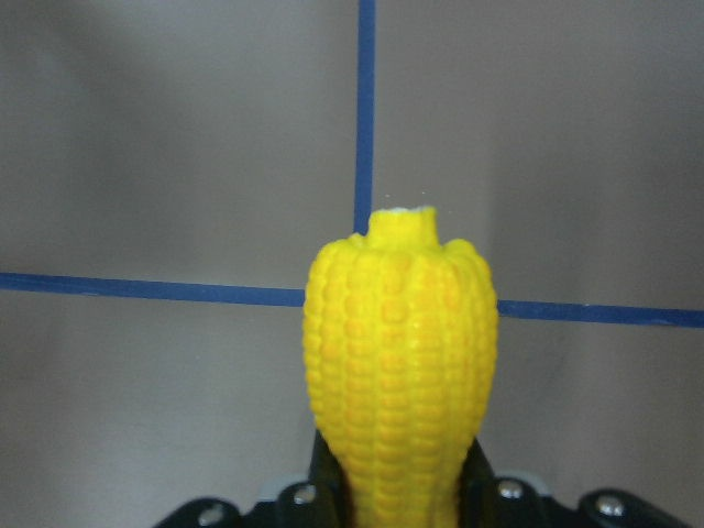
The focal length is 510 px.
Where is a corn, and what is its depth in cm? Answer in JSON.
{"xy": [402, 318], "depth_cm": 11.8}
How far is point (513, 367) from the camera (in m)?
0.295
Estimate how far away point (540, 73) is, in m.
0.304
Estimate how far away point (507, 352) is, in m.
0.296
